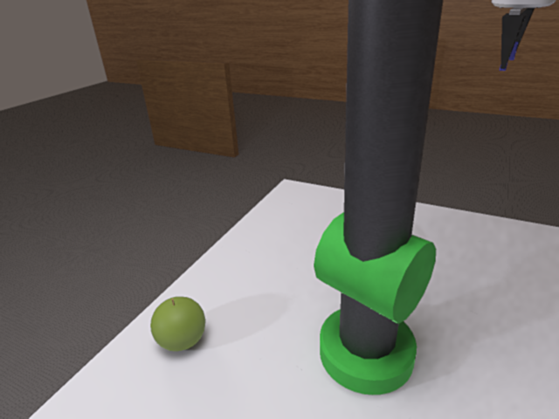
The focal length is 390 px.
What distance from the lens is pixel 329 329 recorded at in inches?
19.92

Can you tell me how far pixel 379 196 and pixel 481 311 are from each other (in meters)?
0.337

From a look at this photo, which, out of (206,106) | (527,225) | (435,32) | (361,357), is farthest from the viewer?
(206,106)

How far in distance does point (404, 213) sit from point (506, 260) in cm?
40.9

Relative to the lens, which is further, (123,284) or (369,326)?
(123,284)

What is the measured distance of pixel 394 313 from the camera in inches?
15.20

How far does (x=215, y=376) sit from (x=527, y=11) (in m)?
0.643

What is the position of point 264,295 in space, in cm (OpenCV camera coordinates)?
(-2.4, 13.6, 61.8)

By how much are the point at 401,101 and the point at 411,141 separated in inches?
1.51

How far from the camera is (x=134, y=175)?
2.626 m

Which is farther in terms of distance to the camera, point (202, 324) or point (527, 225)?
point (527, 225)

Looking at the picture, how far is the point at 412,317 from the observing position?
563mm

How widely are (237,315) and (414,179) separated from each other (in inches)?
13.77

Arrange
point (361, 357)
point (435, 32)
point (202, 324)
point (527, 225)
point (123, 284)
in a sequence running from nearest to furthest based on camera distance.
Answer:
point (435, 32), point (361, 357), point (202, 324), point (527, 225), point (123, 284)

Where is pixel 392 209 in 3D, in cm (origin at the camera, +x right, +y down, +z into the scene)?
(10.4, 0.0, 35.8)

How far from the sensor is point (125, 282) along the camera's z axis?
5.468ft

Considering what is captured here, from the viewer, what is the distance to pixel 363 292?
0.398 metres

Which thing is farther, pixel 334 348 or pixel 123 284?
pixel 123 284

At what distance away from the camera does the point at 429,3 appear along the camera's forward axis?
274 mm

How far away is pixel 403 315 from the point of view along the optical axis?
16.09 inches

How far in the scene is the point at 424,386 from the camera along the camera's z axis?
468 millimetres

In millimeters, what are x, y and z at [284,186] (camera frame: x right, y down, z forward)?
(12, -56, 942)

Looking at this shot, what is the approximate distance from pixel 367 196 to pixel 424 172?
2.260 m
